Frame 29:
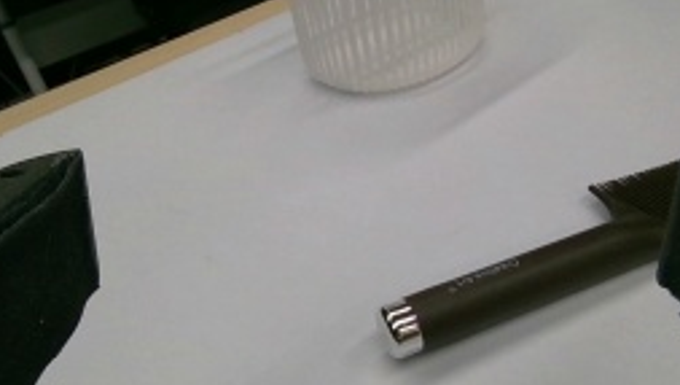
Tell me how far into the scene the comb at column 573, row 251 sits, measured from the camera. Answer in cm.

21.6cm.

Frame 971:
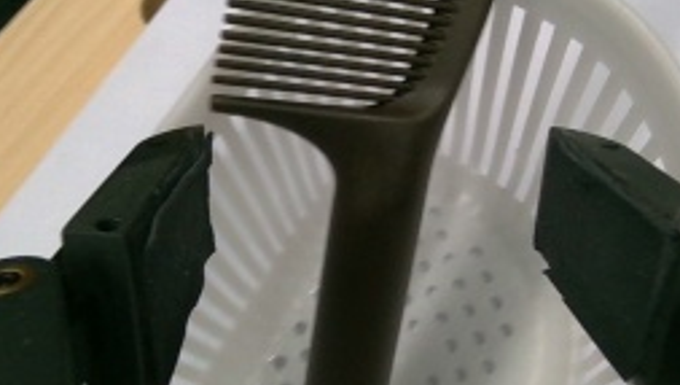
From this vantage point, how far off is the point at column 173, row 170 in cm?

9.0cm.

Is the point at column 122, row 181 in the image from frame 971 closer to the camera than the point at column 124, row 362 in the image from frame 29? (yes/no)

Yes.

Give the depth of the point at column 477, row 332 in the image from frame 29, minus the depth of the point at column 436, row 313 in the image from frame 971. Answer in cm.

4.0cm.

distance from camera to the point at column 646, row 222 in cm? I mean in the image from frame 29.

22.7cm.

